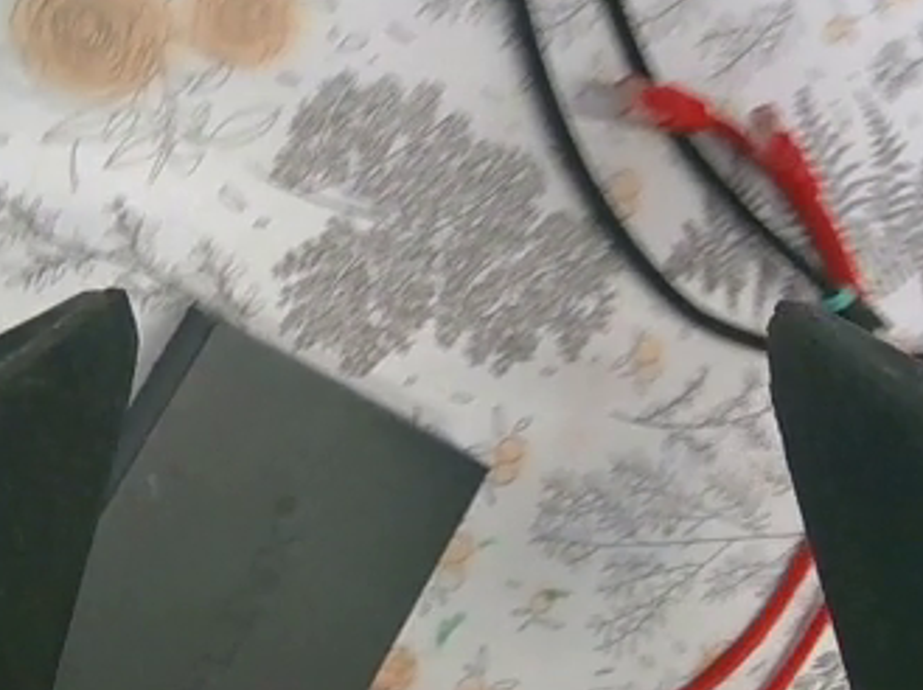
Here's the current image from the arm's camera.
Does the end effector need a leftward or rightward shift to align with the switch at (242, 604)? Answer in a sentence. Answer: With respect to the fingers, the switch at (242, 604) is located on the left.
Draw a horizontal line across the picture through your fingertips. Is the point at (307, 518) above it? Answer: No.
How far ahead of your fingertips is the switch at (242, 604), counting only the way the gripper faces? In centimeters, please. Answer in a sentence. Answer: In the gripper's forward direction, the gap from the tips to the switch at (242, 604) measures 2.3 cm.
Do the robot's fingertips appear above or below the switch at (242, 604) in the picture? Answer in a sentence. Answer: The robot's fingertips appear above the switch at (242, 604) in the picture.
